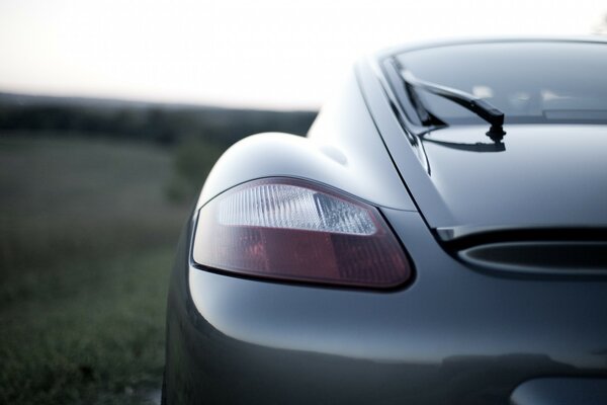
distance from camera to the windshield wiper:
192 cm
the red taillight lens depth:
150 cm
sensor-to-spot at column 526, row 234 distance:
142 cm
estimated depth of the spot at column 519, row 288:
138 cm
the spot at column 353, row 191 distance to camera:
158 cm
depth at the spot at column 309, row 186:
158 cm
